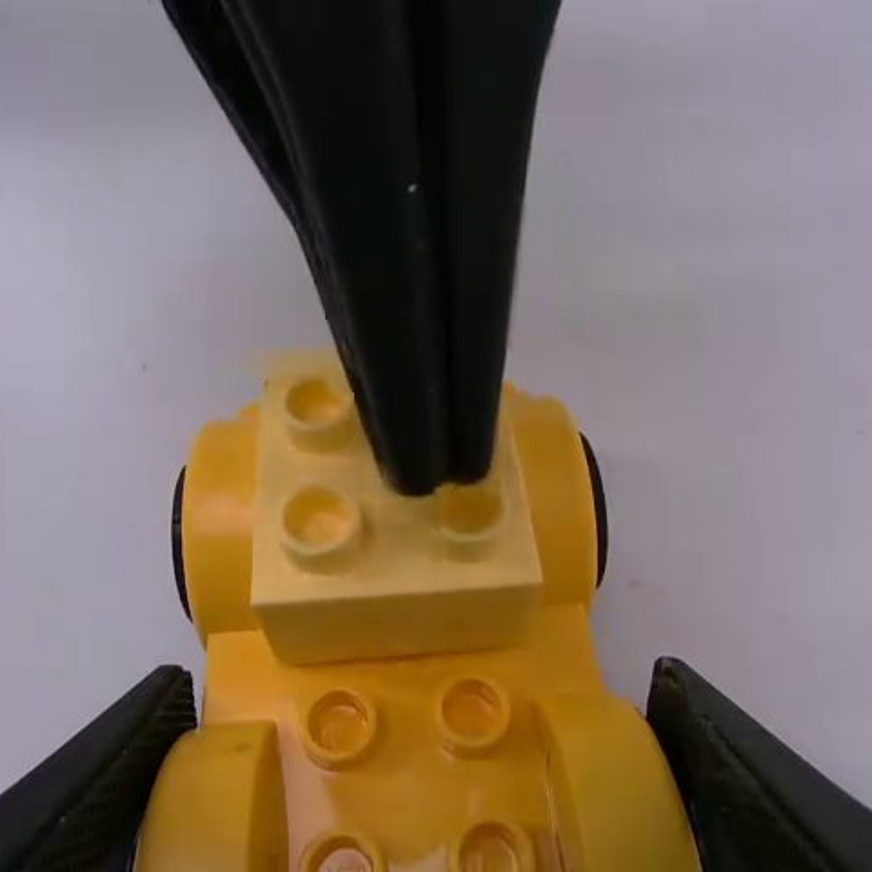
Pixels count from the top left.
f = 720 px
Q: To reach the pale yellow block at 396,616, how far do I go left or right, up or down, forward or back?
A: It's 0.1in to the left, 0.8in up and 0.2in back.
